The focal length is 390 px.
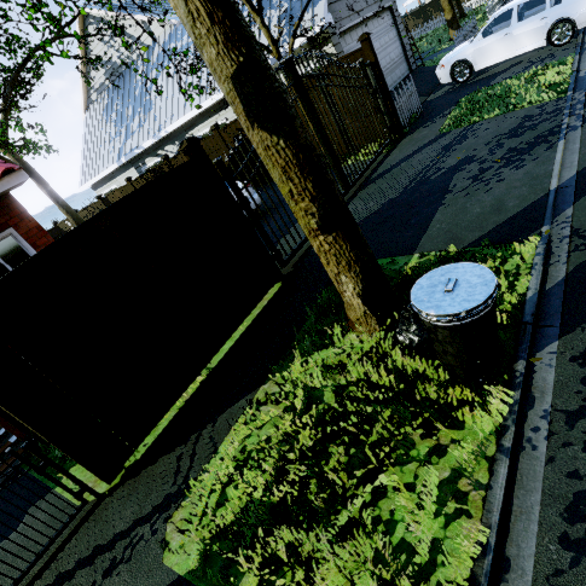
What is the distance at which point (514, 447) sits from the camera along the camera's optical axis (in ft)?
8.83

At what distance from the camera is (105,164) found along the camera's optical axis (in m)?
21.8

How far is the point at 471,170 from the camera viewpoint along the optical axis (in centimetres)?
685

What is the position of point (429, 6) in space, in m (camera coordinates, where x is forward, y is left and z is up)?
(43.04, -15.14, 31.10)

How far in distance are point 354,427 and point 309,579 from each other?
1.26m

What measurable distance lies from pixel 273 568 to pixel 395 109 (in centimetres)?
1105

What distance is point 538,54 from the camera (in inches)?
437

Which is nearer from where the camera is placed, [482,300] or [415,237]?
[482,300]

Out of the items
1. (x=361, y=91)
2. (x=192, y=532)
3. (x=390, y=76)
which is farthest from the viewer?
(x=390, y=76)

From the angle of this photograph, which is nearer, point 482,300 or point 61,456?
point 482,300

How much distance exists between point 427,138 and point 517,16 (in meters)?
5.31

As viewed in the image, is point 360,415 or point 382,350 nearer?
point 360,415

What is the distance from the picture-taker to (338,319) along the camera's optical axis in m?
5.00

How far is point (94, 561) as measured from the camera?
12.5 ft

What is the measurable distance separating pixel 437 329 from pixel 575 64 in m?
9.76

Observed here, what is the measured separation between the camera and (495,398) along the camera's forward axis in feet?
9.87

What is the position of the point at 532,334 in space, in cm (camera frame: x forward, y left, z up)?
(342, -225, -39)

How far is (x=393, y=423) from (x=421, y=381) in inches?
21.6

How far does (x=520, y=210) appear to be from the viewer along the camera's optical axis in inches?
202

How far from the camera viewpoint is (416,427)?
323cm

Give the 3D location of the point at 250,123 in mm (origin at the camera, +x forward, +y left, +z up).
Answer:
(3541, 350, 1472)

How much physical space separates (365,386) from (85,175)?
24629mm

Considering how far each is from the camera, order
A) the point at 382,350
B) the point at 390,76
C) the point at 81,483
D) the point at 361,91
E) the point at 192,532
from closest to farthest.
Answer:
the point at 192,532 < the point at 382,350 < the point at 81,483 < the point at 361,91 < the point at 390,76
